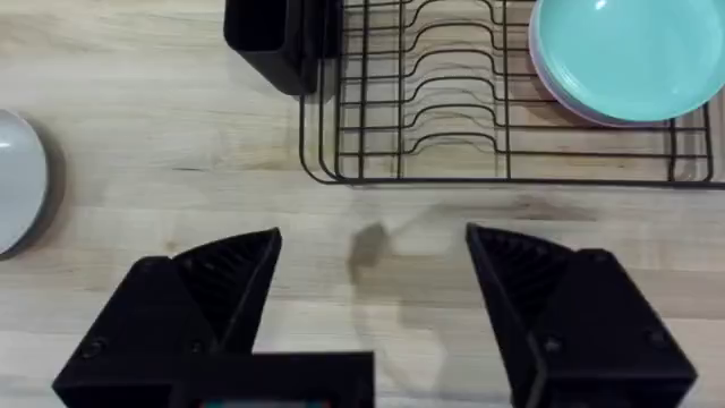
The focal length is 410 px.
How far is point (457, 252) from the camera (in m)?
0.422
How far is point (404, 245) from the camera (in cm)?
42.8
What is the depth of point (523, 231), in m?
0.420
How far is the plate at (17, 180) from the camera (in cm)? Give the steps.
Physical size ≈ 13.3 cm
Edges: (24, 120), (24, 236)
Size in pixels = 236 - 120 = 116 px
Depth = focal length * physical size / size in pixels = 410 * 13.3 / 116 = 47.0 cm
